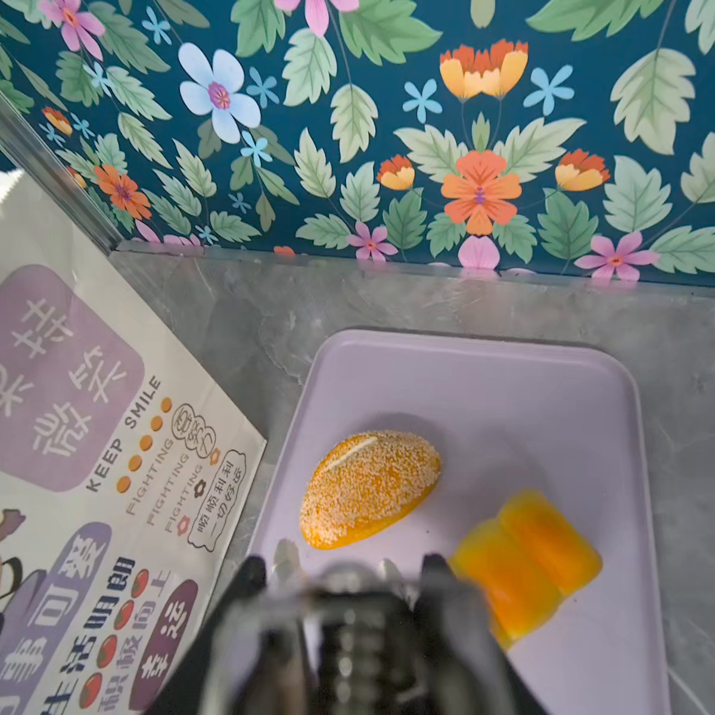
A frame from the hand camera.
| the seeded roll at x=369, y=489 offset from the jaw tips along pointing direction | 0.140 m |
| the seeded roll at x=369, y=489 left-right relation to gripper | Right |
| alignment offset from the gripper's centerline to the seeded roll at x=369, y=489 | Right by 0.022 m / down by 0.117 m |
